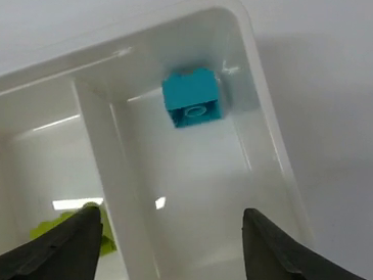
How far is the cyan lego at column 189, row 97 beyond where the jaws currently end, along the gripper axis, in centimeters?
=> 9.6 cm
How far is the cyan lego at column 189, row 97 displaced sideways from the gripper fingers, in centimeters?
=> right: 0.7 cm
